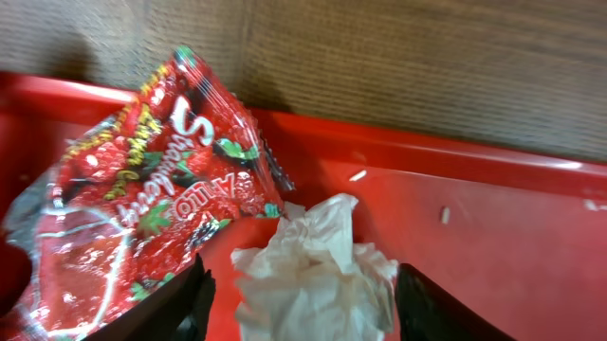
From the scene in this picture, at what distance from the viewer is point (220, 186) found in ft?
0.338

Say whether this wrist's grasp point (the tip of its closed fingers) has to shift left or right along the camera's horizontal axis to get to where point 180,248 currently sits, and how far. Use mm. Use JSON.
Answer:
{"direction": "left", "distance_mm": 46}

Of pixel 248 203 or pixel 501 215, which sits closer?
pixel 248 203

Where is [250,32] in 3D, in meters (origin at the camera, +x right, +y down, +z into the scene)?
(-0.020, -0.051, 0.112)

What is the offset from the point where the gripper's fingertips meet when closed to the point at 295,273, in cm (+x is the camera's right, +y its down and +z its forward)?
(-0.2, 0.1, 0.8)

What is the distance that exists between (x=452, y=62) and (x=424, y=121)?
2.5cm

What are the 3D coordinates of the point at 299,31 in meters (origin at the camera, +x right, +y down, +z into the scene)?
(-0.002, -0.051, 0.113)

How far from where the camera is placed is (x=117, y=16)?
108mm

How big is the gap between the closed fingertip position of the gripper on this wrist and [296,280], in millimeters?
7

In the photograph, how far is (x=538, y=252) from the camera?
137mm

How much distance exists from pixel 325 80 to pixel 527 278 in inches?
5.04

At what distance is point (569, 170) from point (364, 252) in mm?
82

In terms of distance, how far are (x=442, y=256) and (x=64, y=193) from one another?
5.73 inches

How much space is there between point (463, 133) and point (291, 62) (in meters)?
0.074

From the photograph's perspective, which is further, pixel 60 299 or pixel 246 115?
pixel 60 299

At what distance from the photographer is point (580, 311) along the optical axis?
146mm

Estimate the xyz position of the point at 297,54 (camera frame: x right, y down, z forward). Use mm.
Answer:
(-3, -44, 114)

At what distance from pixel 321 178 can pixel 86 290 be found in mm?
98

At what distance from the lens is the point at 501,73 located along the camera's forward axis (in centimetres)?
12.1

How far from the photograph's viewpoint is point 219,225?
114 mm

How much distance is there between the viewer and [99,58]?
4.33 inches

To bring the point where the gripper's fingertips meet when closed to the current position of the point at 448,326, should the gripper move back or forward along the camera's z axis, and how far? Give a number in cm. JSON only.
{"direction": "back", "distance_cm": 3.4}

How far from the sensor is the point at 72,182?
0.319 feet

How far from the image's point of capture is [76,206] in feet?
0.331

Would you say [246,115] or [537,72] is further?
[537,72]
